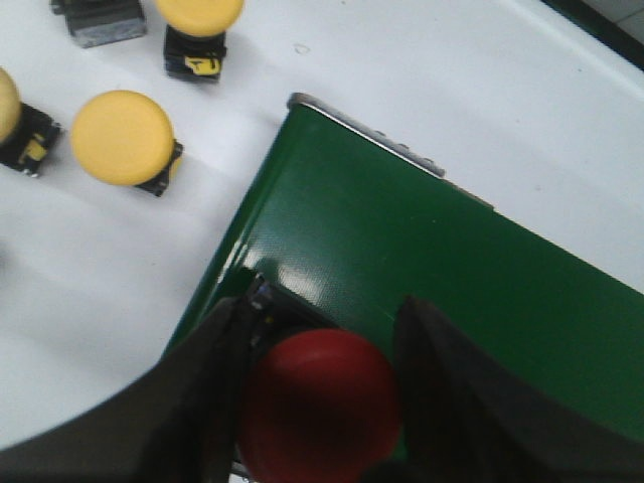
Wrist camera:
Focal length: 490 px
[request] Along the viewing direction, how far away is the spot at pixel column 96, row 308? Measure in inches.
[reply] 10.2
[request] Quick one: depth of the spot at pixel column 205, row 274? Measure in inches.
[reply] 8.4
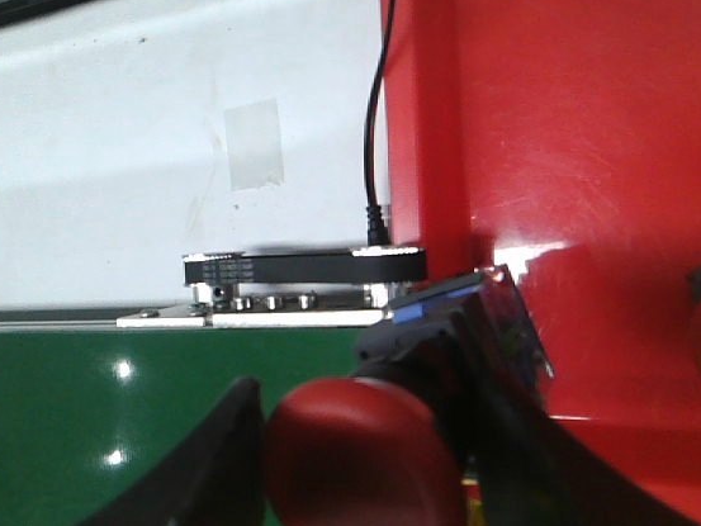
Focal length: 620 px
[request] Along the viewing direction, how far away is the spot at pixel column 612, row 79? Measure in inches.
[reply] 9.3
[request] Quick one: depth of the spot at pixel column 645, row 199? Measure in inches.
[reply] 9.1
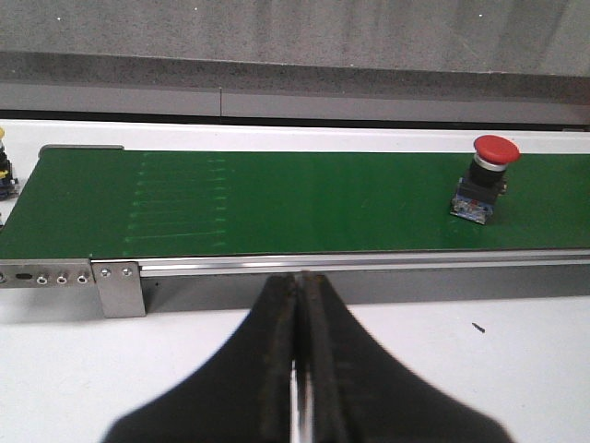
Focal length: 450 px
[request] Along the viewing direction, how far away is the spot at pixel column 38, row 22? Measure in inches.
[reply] 23.5
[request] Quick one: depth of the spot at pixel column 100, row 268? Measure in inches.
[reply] 13.7
